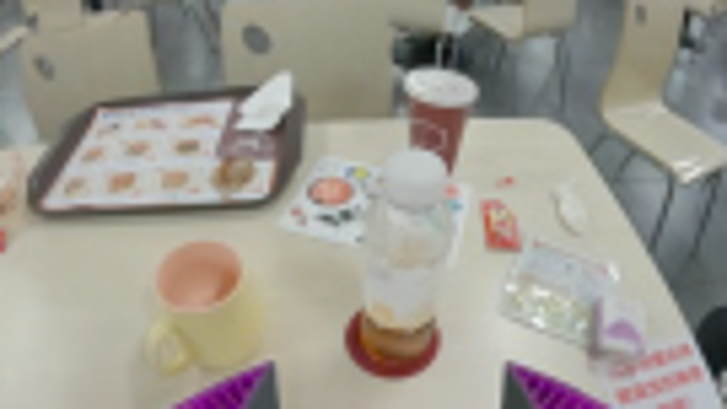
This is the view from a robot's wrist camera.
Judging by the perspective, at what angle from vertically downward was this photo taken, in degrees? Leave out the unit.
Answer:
48
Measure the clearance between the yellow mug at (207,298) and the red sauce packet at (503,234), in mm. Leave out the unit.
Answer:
272
